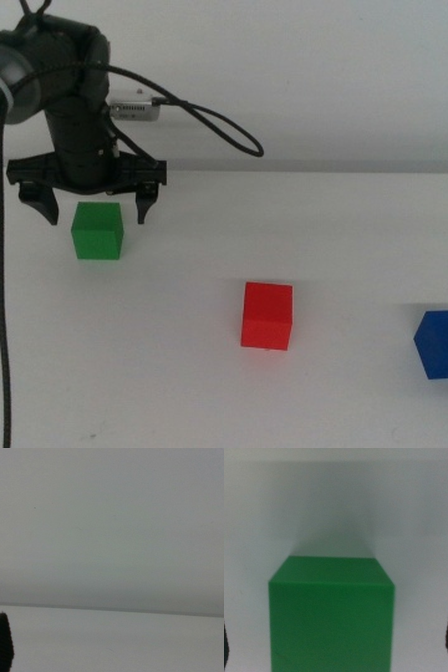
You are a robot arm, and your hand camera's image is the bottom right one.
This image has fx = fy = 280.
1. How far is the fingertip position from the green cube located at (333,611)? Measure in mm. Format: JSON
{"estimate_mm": 10}
